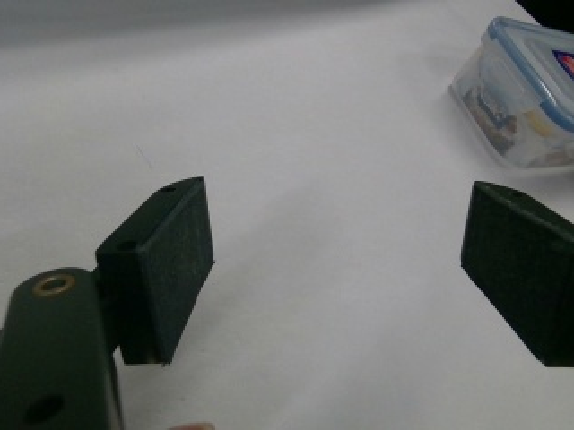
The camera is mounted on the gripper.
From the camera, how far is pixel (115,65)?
17.6 centimetres
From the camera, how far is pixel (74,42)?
17.5 centimetres
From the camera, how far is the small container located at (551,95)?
20.4 centimetres
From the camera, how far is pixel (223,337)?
13.2 centimetres
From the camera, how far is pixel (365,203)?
18.5 centimetres
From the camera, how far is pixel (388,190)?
19.6 centimetres
